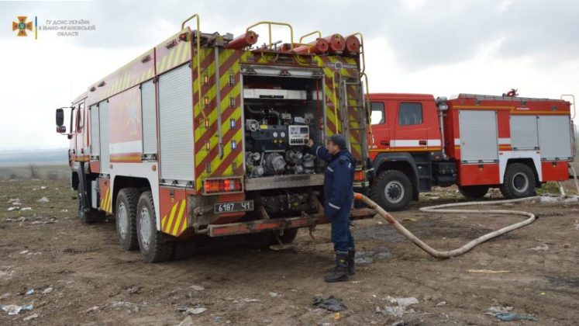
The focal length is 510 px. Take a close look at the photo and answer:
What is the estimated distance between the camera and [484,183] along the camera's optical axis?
1374 cm

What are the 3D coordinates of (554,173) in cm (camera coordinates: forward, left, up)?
(1484, -765, -30)

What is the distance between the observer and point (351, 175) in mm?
5996

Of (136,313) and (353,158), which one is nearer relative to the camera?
(136,313)

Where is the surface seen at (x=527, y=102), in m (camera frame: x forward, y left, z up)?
(14.52, -6.72, 1.70)

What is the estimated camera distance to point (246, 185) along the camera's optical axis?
6008 millimetres

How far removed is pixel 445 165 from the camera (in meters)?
13.2

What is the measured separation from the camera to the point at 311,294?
18.2 feet

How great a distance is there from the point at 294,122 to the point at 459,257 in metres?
2.91

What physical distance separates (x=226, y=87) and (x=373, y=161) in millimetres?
6809

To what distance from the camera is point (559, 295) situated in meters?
5.13

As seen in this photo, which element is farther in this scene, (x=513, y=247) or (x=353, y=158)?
(x=513, y=247)

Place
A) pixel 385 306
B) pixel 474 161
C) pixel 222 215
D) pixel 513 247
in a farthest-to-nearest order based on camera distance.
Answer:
pixel 474 161 → pixel 513 247 → pixel 222 215 → pixel 385 306

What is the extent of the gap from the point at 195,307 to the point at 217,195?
1.28 meters

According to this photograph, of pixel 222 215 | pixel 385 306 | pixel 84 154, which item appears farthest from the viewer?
pixel 84 154

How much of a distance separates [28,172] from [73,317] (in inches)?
1489

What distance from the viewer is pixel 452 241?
8156 mm

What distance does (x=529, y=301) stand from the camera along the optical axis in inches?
195

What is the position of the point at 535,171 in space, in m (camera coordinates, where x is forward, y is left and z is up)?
(14.57, -6.98, -0.25)

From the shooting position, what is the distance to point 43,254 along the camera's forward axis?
27.6 ft

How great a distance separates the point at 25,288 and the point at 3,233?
5439mm

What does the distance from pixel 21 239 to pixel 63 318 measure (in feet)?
18.9

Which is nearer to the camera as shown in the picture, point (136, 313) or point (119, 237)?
point (136, 313)
